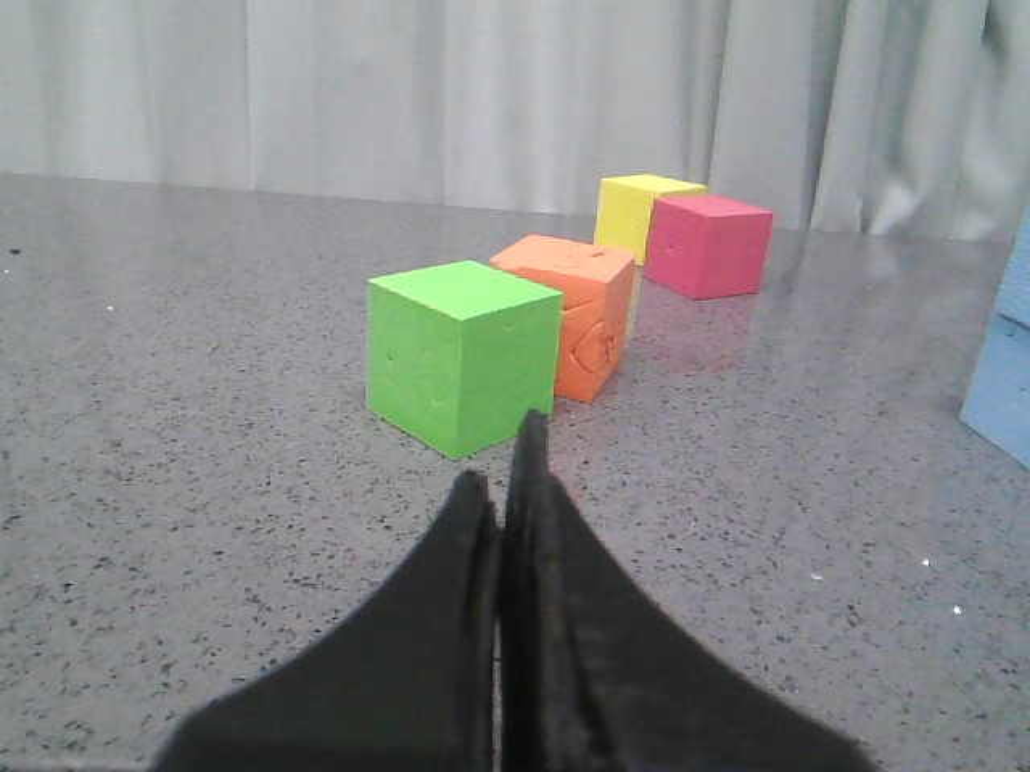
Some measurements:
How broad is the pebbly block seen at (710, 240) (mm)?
It measures about 83 millimeters.
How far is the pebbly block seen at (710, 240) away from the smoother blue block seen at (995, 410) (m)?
approx 0.21 meters
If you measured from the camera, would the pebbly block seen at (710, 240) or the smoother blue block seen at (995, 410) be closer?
The smoother blue block is closest.
